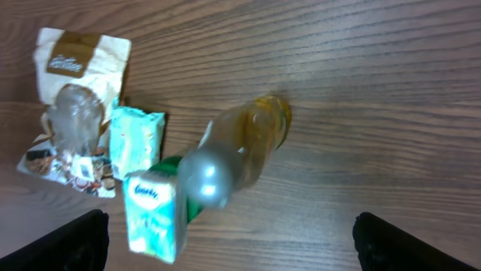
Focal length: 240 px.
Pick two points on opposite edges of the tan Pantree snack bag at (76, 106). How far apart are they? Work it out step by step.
Actual size ≈ 21.5 cm
Opposite edges: (65, 183), (87, 34)
Size in pixels = √((87 − 65)² + (183 − 34)²) = 151 px
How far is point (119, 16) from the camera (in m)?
0.31
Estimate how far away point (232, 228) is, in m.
0.32
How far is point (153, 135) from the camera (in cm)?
29.9
